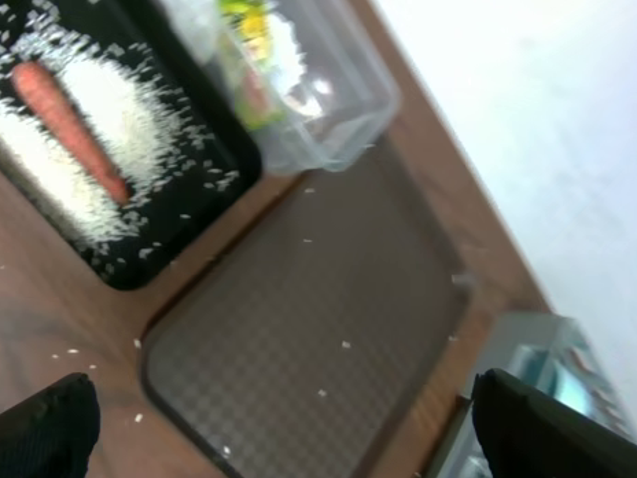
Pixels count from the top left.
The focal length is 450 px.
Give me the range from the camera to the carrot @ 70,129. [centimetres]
Approx. 34.9 centimetres.
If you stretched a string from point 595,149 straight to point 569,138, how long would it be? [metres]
Approx. 0.032 metres.
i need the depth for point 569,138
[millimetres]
Approx. 589 millimetres.
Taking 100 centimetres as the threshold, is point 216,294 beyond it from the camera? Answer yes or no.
No.
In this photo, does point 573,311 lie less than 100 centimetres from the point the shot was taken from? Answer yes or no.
Yes.
